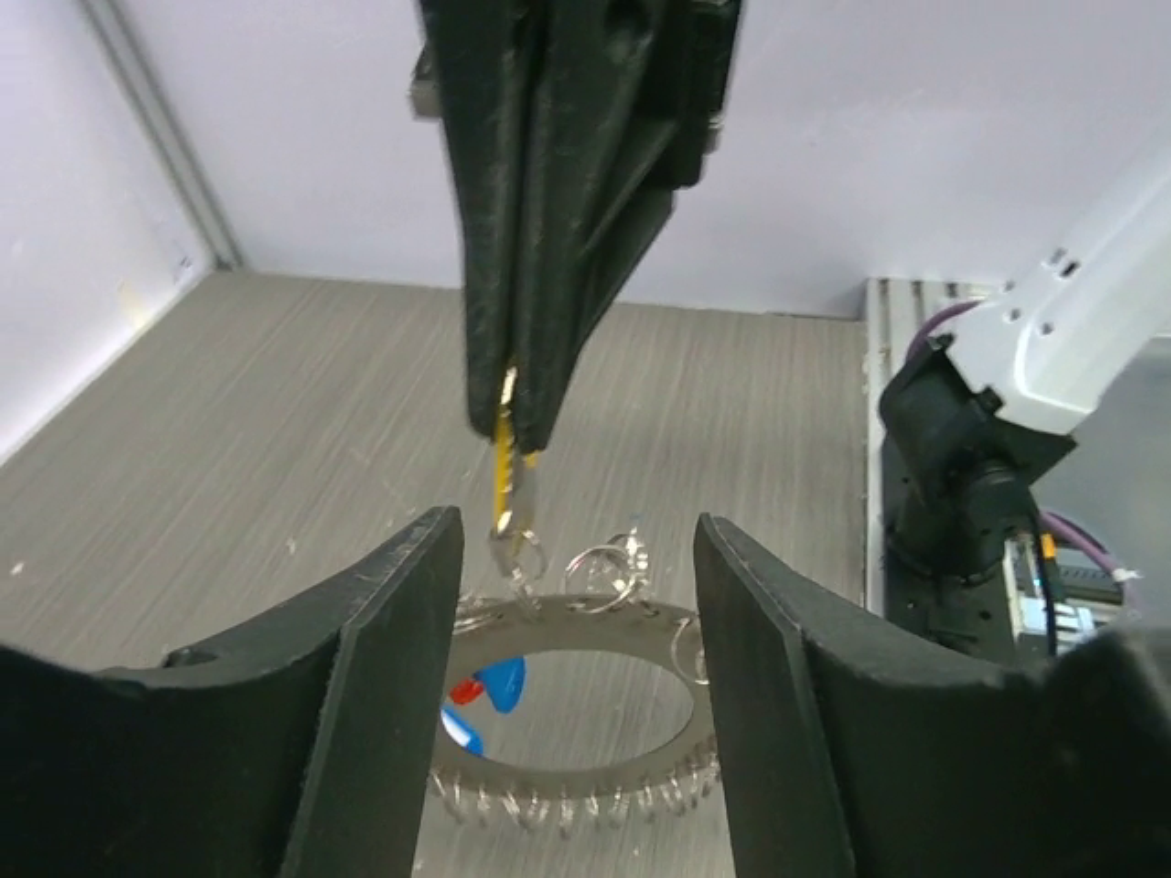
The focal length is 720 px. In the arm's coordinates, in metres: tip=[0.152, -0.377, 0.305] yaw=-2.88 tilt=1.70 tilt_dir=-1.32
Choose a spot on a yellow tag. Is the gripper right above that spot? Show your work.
Yellow tag: pixel (502, 458)
Spot straight below the gripper: below the image
Error right in the image ≈ -0.015 m
Error up in the image ≈ 0.012 m
Image right, in the arm's axes = (cos(yaw), sin(yaw)) = (cos(-2.88), sin(-2.88)) = (-0.966, -0.259)
Image up, in the arm's axes = (-sin(yaw), cos(yaw)) = (0.259, -0.966)
Move = error right · image right + error up · image up = -0.015 · (-0.966, -0.259) + 0.012 · (0.259, -0.966) = (0.018, -0.008) m
New position = tip + move = (0.152, -0.377) + (0.018, -0.008) = (0.170, -0.385) m
Length of the move = √(0.018² + (-0.008)²) = 0.01970 m
Lined up (within 0.02 m)? 0.01970 < 0.02, so yes
